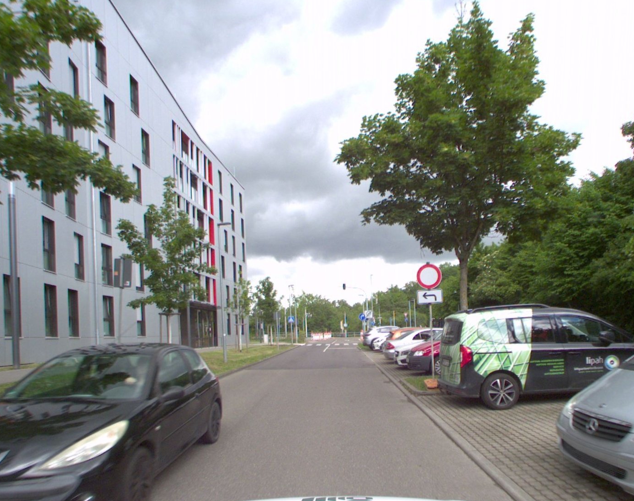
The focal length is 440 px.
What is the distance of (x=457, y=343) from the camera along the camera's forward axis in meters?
7.85

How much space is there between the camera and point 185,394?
471 centimetres

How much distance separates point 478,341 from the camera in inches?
305

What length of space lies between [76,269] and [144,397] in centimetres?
2095

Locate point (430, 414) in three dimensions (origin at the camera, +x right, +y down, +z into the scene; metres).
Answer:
(2.01, 2.84, 7.38)

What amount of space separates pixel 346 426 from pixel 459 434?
1.81 metres

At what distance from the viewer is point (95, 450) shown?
3.56m

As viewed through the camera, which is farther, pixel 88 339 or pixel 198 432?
pixel 88 339

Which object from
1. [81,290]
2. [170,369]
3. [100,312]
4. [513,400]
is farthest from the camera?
[100,312]

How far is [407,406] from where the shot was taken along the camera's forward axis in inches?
334

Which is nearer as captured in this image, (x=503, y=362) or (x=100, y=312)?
(x=503, y=362)

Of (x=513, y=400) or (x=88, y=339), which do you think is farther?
(x=88, y=339)

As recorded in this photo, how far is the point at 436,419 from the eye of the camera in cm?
697

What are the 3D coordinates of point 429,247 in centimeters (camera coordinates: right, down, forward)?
(328, -4, 1303)

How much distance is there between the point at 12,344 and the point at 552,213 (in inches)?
633

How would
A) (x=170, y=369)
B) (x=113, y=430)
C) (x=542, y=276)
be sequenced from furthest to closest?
(x=542, y=276)
(x=170, y=369)
(x=113, y=430)

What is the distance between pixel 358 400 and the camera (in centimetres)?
939

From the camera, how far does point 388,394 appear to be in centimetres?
1017

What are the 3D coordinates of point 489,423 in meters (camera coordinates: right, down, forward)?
(2.69, 2.65, 6.47)

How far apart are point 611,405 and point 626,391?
8.3 inches

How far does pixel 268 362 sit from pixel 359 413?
580 inches

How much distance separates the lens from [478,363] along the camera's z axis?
7614mm

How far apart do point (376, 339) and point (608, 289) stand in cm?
1594
